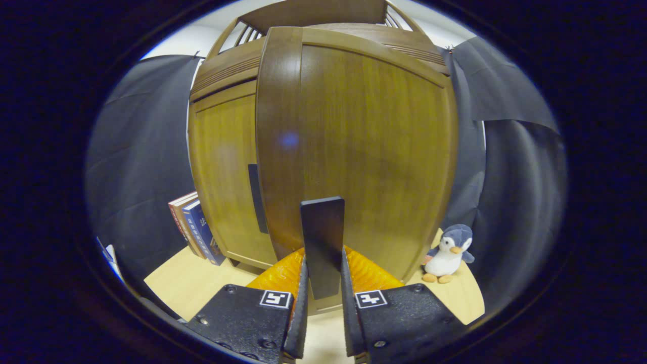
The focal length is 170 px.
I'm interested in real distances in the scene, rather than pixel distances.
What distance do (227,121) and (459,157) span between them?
1065mm

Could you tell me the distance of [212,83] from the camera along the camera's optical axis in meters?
0.223

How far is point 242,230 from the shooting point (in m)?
0.345

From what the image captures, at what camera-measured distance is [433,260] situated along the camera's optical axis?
0.369 metres

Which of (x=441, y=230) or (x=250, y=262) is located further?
(x=441, y=230)

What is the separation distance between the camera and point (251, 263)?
1.260 feet

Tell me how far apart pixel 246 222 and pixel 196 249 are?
1.320 feet

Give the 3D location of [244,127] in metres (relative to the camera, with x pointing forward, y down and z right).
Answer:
(0.257, -0.124, -0.149)

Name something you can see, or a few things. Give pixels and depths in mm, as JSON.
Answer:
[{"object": "toy penguin", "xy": [447, 253], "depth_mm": 324}]

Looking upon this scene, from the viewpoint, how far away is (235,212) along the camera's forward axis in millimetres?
329

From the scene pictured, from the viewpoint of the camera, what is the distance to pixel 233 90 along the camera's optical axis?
0.232m

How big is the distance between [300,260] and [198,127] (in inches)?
15.22

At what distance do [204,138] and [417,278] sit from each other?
2.457ft

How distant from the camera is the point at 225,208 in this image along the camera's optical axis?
13.05 inches

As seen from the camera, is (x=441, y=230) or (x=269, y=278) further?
(x=441, y=230)

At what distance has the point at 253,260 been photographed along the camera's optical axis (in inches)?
14.98

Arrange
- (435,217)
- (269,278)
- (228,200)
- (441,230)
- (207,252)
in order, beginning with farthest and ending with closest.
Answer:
(441,230) > (207,252) > (228,200) > (435,217) > (269,278)

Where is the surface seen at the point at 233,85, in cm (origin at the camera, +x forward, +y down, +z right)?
(22.6, -23.0, -18.3)
